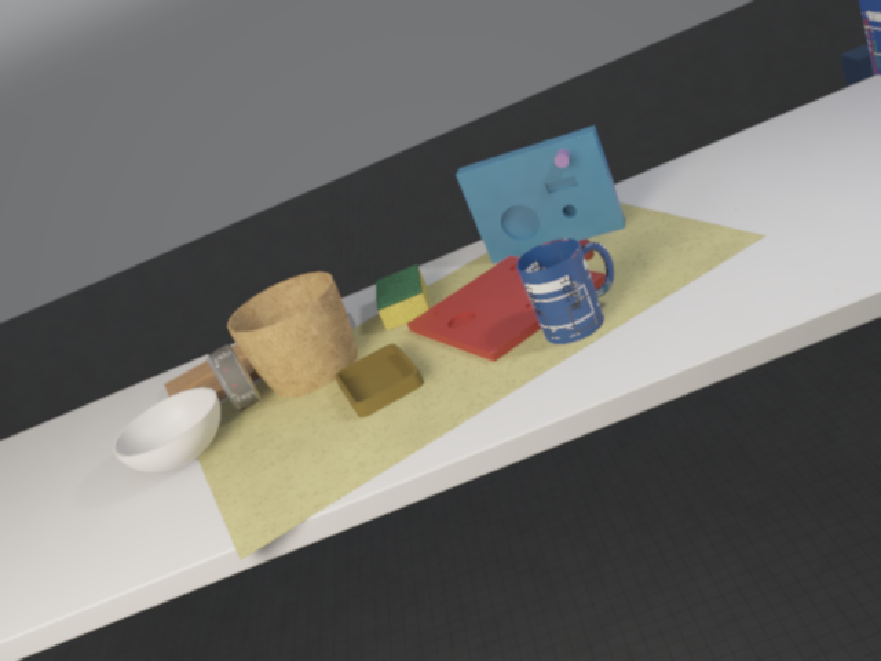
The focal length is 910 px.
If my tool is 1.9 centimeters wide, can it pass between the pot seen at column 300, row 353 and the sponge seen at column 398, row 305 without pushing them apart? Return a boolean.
true
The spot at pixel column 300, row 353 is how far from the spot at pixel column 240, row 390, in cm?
9.6
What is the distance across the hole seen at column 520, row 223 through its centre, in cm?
5.4
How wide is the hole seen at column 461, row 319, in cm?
3.8
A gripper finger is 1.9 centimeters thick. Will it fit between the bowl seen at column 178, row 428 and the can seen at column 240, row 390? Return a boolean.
false
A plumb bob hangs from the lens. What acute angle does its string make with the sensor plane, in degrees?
24
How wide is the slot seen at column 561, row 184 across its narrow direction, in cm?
1.4
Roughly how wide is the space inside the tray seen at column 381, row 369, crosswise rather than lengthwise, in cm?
7.7
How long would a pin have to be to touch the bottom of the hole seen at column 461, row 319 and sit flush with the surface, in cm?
0.6
